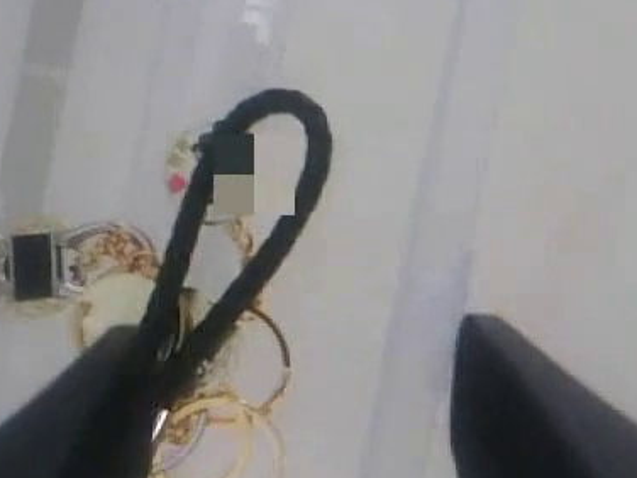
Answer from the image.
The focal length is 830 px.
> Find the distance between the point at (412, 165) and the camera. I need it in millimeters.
About 347 millimeters
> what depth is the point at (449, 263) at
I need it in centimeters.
About 34.2 centimeters
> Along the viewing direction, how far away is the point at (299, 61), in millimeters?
About 359 millimeters
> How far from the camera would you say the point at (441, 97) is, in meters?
About 0.346 meters
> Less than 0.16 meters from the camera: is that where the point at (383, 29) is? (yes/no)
No
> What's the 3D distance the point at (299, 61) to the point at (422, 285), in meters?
About 0.110 meters
